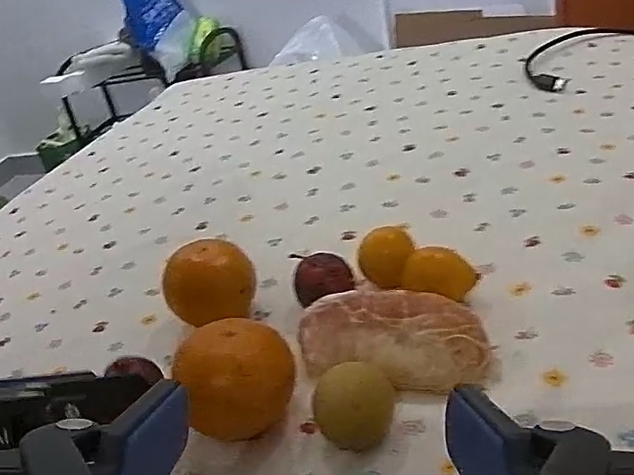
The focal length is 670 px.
<question>Does the yellow-green fruit measure wider than 1 centimetre across? Reply YES or NO.</question>
<answer>YES</answer>
<question>Depth of the yellow-green fruit from the viewer in cm?</question>
<answer>19.9</answer>
